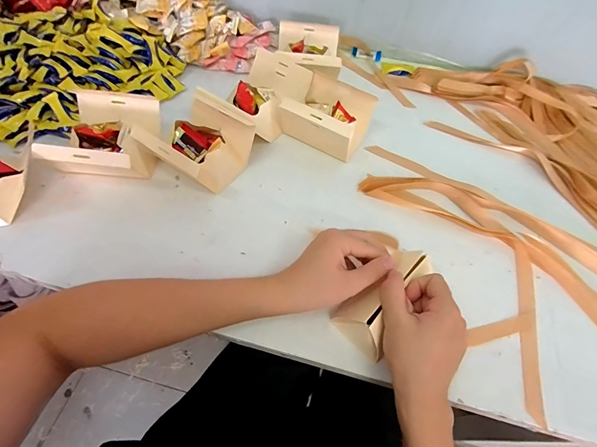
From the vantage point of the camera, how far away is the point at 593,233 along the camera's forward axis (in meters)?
0.532

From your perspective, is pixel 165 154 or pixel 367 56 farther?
pixel 367 56

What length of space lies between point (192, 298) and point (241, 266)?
0.349ft

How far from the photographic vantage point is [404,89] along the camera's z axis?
2.316ft

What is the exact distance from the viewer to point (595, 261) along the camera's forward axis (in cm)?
49.7

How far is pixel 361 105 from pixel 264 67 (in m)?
0.195

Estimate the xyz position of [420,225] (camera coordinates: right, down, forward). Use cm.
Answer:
(18.9, 0.3, 51.8)

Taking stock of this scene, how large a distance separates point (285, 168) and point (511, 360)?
41.2 centimetres

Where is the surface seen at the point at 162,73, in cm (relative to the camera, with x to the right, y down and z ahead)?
(-26.4, -29.2, 65.0)

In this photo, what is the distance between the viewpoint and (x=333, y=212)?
0.517 meters

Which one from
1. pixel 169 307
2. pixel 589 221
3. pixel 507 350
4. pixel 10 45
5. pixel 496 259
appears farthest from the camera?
pixel 10 45

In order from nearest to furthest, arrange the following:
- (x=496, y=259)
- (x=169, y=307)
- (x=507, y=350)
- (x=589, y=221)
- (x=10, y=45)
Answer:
(x=169, y=307) < (x=507, y=350) < (x=496, y=259) < (x=589, y=221) < (x=10, y=45)

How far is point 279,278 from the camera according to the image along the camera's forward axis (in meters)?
0.376

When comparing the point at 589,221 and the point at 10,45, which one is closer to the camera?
the point at 589,221

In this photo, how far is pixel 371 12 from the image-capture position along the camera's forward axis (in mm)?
709

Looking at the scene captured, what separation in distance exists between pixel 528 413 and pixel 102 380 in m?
1.056

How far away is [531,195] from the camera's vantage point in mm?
560

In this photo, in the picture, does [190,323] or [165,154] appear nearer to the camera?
[190,323]

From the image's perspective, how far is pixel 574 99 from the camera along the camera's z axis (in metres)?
0.685

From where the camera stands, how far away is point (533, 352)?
42.0 cm

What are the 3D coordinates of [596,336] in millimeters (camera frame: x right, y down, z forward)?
(394, 149, 441)

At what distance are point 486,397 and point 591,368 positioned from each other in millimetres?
157

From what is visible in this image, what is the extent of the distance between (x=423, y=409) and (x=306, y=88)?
1.718 feet
